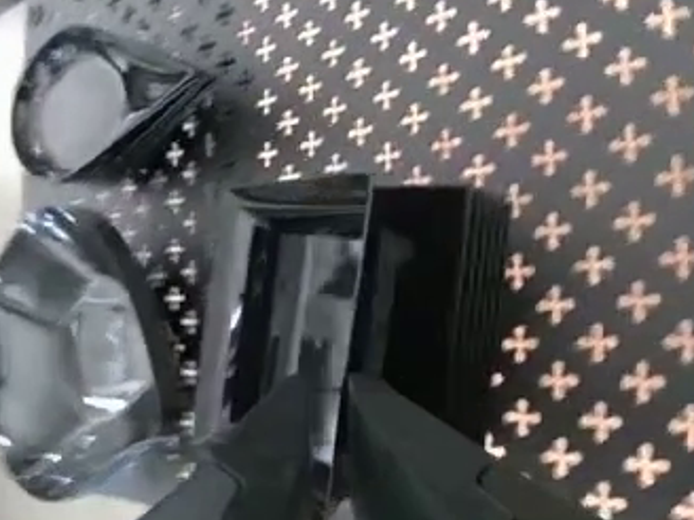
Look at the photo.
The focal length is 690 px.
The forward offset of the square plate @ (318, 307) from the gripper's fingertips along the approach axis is 5.3 cm.
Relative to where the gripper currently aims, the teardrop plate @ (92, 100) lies 7.4 cm to the left and 3.7 cm up.
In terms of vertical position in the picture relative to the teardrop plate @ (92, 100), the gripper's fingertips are further down.
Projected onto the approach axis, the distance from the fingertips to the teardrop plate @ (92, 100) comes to 15.4 cm.
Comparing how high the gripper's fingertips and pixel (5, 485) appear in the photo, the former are higher.
